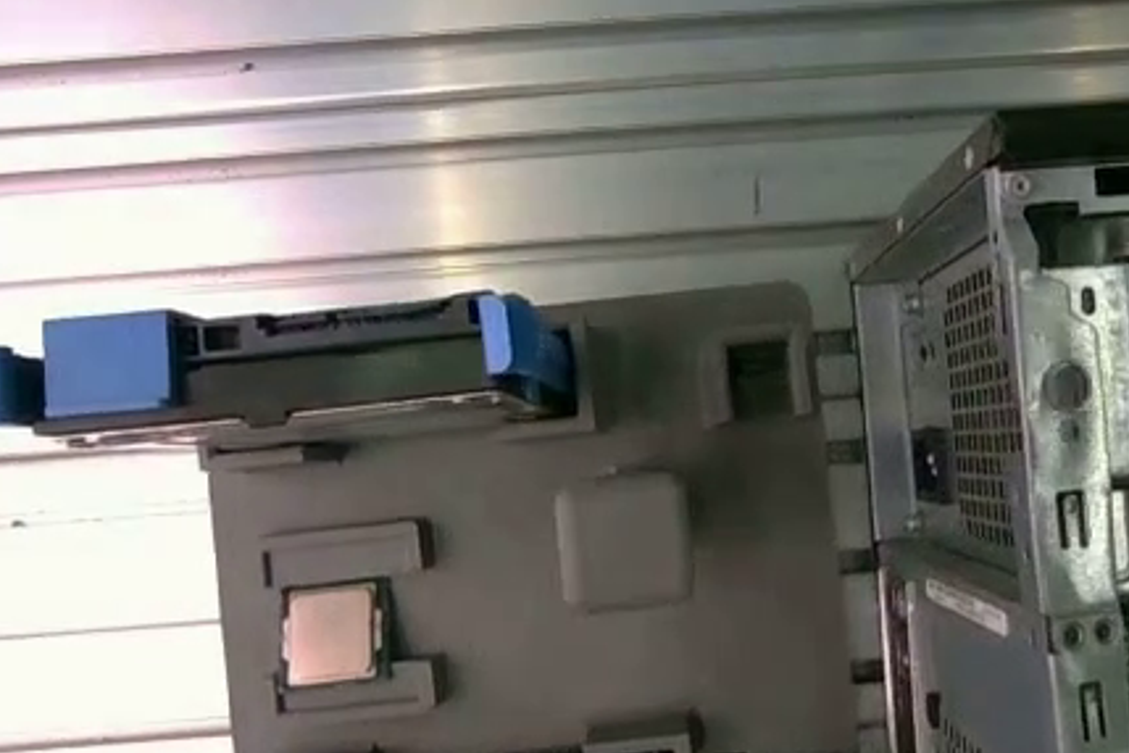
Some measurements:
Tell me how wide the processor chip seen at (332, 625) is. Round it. Something like 3 cm.
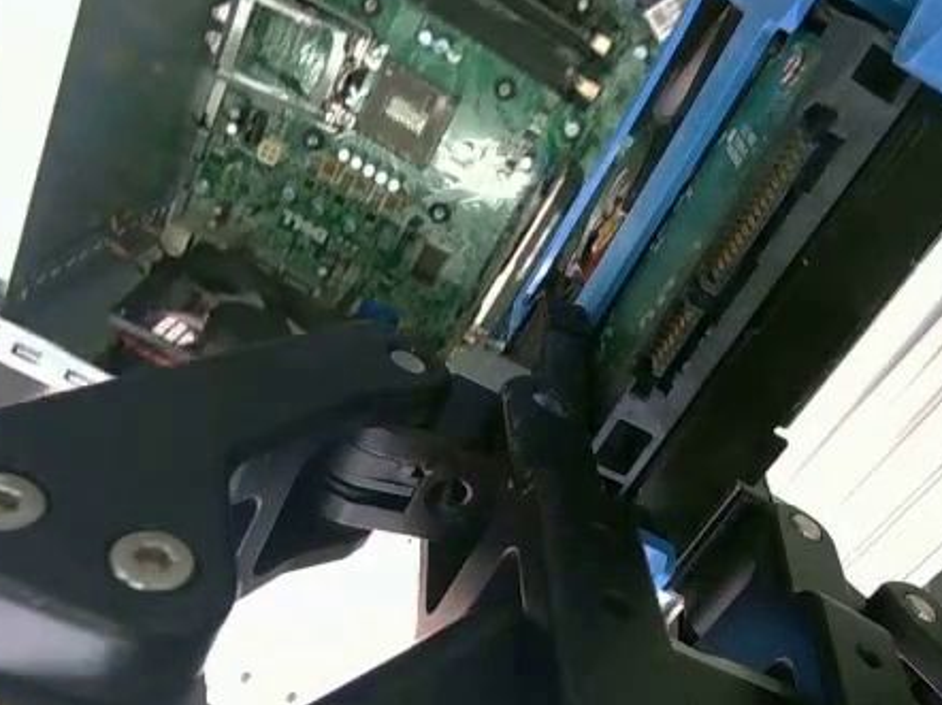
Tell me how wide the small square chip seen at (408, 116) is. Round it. Something like 4 cm.
